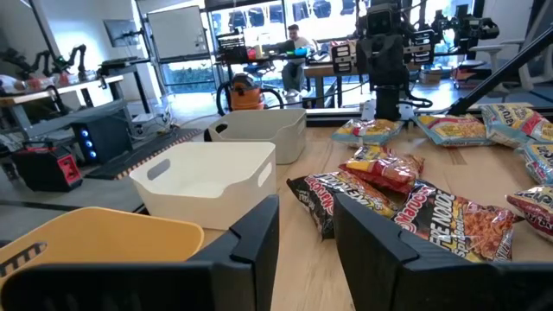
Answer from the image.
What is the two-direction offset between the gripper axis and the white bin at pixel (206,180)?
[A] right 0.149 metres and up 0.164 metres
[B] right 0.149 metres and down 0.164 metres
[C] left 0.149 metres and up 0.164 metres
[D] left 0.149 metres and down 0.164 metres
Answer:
D
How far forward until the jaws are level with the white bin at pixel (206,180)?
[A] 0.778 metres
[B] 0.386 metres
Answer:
B
